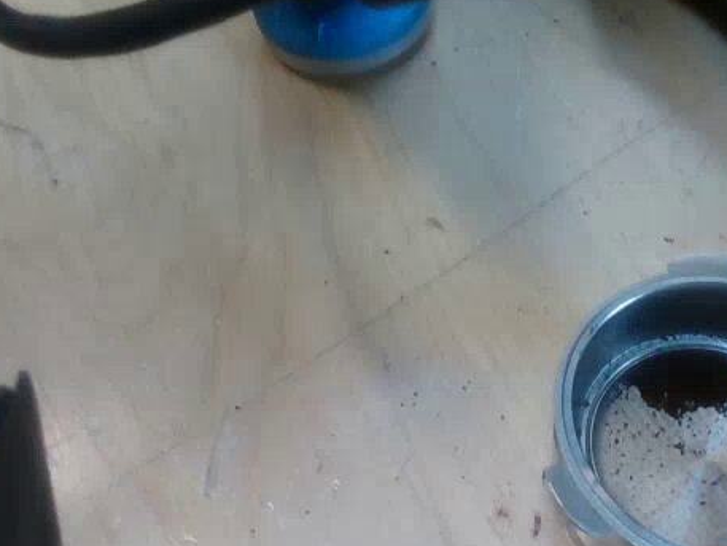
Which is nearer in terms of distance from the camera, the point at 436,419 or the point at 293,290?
the point at 436,419

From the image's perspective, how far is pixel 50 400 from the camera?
0.23 metres

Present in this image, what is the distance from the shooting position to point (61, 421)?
8.96 inches

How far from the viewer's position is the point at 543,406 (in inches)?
8.35

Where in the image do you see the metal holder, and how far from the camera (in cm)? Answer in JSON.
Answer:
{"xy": [700, 440], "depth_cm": 20.3}

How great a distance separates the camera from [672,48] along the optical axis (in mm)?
257

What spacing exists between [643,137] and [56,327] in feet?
0.50

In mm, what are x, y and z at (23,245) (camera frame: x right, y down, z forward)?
(-86, -7, 254)

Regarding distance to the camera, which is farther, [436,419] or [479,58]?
[479,58]

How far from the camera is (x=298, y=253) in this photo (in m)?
0.24

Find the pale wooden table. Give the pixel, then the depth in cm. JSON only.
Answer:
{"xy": [223, 266], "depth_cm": 24.2}

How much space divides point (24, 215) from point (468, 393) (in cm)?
12.6

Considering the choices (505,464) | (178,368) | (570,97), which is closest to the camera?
(505,464)

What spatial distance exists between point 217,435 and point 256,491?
0.02 m

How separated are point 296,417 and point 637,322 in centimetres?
7.8

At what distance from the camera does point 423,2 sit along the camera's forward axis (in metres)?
0.27

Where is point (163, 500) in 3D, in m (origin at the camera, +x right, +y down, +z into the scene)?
(-0.043, 0.049, 0.215)

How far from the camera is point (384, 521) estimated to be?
205mm

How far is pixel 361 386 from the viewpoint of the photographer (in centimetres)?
22.1
